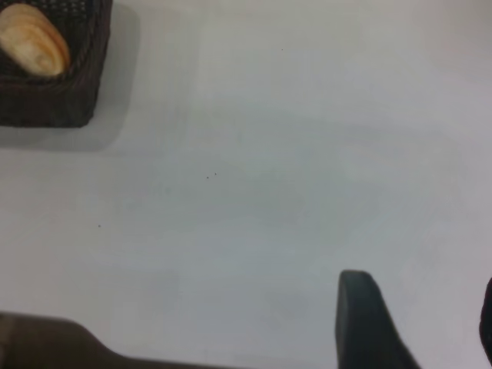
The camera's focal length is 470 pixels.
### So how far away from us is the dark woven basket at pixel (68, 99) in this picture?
Relative to the camera, the dark woven basket at pixel (68, 99) sits at a depth of 406 millimetres.

